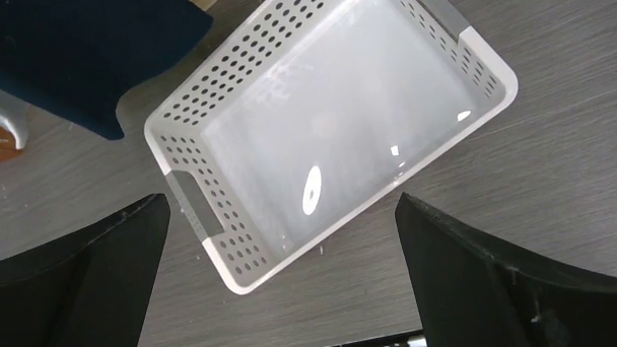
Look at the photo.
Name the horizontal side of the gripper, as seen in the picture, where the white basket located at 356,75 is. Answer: right
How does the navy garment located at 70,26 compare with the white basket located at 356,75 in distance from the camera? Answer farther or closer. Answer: closer
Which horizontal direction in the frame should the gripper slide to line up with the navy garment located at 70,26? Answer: left
